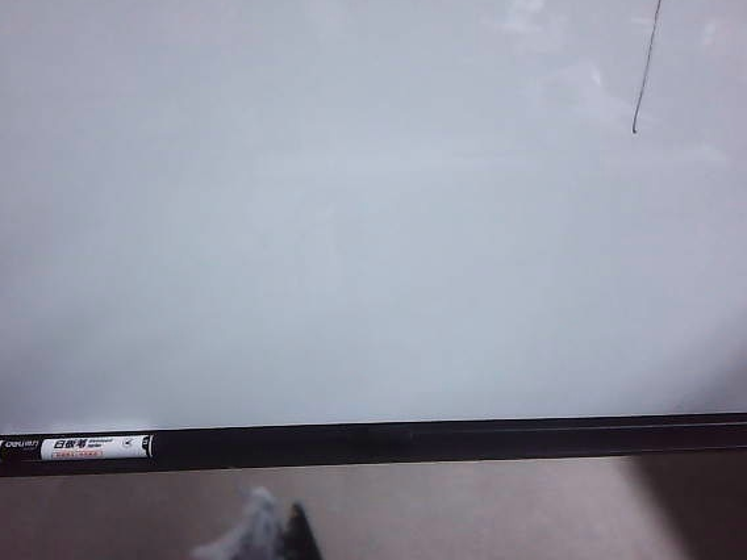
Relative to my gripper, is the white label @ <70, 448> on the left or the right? left
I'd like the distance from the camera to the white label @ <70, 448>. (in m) 0.422 meters
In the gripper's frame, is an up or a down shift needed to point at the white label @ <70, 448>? down
